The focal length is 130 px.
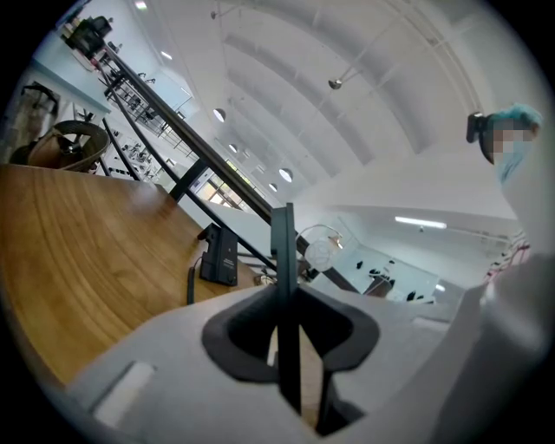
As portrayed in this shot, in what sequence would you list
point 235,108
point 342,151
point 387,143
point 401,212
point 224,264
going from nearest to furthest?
point 224,264 → point 401,212 → point 387,143 → point 342,151 → point 235,108

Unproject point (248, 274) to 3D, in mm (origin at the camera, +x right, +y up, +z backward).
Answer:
(-155, -248, -565)

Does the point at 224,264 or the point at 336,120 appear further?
the point at 336,120

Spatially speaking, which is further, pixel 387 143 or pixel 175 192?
pixel 387 143

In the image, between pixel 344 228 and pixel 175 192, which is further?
pixel 344 228

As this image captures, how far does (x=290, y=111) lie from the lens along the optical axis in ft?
10.856

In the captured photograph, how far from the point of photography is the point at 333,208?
3449mm

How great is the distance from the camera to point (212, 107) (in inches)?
144.69

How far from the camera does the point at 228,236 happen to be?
0.465 meters

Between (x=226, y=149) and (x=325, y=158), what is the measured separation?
489.2cm

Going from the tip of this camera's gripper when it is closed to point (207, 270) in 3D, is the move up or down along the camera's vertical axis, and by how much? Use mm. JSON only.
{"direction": "down", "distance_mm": 90}

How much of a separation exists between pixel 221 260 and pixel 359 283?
13.040 feet

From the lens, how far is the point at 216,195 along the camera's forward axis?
628.7cm

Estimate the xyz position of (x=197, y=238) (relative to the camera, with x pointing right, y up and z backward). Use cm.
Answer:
(-33.1, -7.2, -45.6)

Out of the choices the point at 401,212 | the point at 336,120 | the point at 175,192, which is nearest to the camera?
the point at 175,192

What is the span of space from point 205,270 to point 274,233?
32.7cm

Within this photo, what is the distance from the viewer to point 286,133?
4.222 m

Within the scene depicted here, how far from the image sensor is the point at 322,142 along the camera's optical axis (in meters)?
3.587

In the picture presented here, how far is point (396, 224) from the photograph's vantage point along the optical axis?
3.048 m

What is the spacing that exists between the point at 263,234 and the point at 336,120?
326.3cm

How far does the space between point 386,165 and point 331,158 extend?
1.851m

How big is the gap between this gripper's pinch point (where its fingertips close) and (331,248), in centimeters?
47.3

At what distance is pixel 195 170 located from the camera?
571 mm

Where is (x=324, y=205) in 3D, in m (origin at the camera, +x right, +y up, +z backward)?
(1.227, 0.424, -3.669)

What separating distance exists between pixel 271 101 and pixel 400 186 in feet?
13.967

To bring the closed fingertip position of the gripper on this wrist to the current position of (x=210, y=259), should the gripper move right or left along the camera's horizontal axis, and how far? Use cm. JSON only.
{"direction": "left", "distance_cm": 22.6}

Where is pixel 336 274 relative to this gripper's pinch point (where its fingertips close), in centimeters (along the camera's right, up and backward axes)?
(35.2, -30.9, -69.5)
